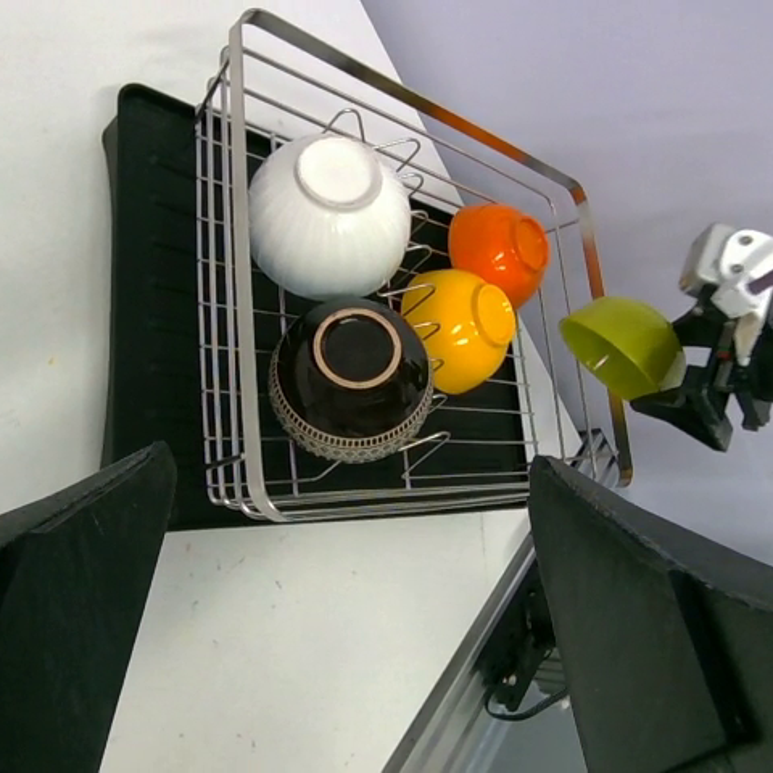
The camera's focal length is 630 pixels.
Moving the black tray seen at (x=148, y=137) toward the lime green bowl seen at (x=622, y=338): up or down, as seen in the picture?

down

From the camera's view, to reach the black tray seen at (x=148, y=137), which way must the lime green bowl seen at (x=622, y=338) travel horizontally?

left

